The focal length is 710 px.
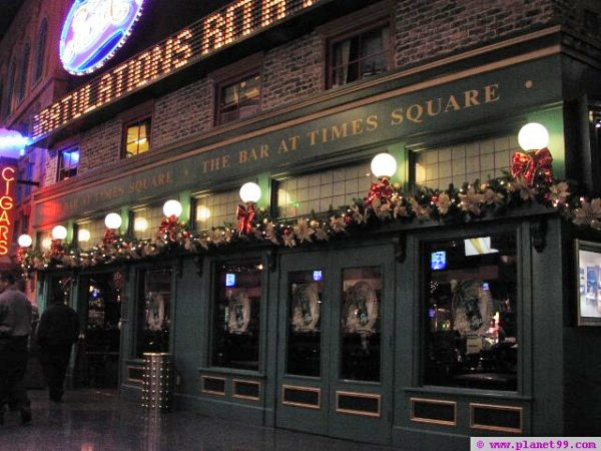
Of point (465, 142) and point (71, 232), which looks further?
point (71, 232)

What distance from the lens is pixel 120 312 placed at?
48.6 feet

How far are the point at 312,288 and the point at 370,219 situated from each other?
4.90ft

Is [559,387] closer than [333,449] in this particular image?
Yes

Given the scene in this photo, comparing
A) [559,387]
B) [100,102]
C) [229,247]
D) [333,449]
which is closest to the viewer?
[559,387]

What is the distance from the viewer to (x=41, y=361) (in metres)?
12.9

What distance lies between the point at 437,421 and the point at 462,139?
311cm

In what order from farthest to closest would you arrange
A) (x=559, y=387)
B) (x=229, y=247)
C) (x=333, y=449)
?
(x=229, y=247) > (x=333, y=449) > (x=559, y=387)

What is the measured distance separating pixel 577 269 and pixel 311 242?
351 cm

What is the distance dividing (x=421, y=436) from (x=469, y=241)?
2212 millimetres

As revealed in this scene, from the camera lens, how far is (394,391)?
817cm

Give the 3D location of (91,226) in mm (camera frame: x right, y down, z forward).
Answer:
(-4390, 11, 14891)

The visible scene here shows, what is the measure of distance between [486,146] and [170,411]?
20.9ft

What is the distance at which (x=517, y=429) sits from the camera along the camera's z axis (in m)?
6.97

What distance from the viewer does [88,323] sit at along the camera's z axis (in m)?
15.1

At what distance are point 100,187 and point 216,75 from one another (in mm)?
4054

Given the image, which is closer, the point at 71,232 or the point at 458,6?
the point at 458,6

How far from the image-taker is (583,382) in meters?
6.91

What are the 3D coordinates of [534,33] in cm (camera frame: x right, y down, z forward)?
(241, -197, 729)

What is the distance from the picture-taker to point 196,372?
11070mm

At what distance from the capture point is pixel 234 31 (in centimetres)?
1084

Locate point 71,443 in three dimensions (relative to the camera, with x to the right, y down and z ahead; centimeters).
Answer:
(-262, 250, 812)

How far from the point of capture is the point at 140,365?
40.9ft
